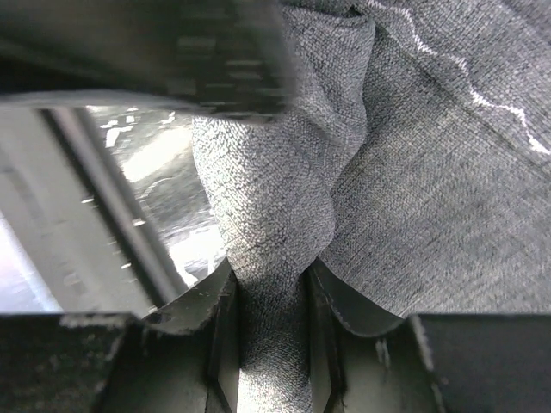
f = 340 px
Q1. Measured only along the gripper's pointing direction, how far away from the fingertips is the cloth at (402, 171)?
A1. That'd be 0.4 inches.

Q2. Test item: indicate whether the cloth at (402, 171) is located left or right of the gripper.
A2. Looks like right.

